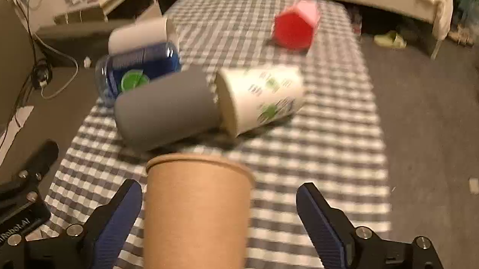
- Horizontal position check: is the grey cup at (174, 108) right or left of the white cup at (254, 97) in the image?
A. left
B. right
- A
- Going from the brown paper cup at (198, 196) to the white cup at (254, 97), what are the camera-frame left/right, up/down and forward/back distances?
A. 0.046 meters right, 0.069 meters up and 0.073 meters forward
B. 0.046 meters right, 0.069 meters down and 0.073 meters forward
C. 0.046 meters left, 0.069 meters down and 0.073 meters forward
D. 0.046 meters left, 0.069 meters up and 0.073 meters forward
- A
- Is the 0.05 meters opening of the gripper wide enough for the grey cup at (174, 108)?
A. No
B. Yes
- A
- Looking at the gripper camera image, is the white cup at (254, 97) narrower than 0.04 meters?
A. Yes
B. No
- B
